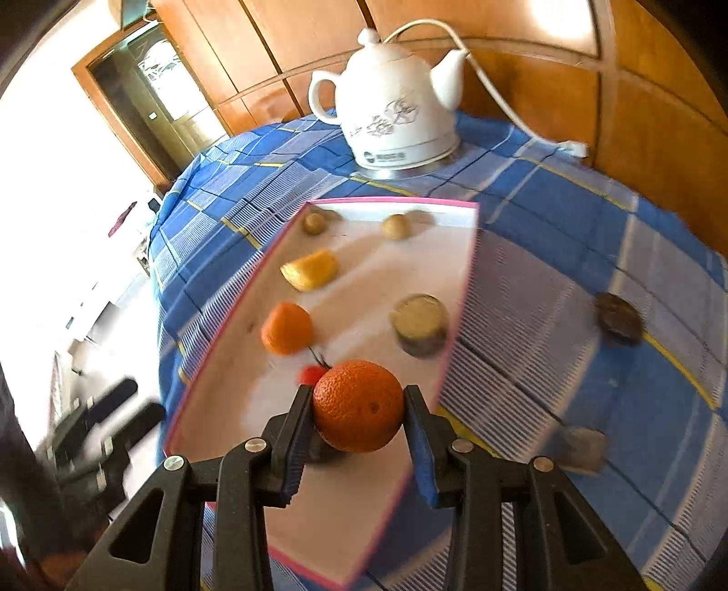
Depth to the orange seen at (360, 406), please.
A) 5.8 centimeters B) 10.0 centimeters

B

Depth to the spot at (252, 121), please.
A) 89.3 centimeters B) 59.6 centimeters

A

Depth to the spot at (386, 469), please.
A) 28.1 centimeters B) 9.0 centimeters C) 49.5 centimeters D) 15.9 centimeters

D

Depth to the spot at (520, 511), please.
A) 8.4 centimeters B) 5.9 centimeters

B

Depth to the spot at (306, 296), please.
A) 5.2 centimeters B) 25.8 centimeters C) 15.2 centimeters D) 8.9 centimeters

B

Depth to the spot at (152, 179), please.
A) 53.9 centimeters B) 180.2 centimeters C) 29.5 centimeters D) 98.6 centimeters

B

